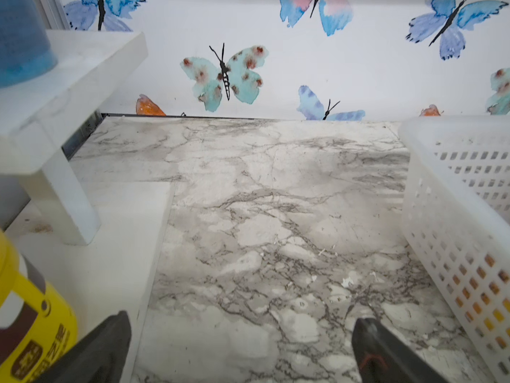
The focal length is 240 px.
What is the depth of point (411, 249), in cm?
24.6
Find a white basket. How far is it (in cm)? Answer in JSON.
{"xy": [485, 164], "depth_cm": 24.0}
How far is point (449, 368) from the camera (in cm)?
17.4
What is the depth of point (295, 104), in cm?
45.6
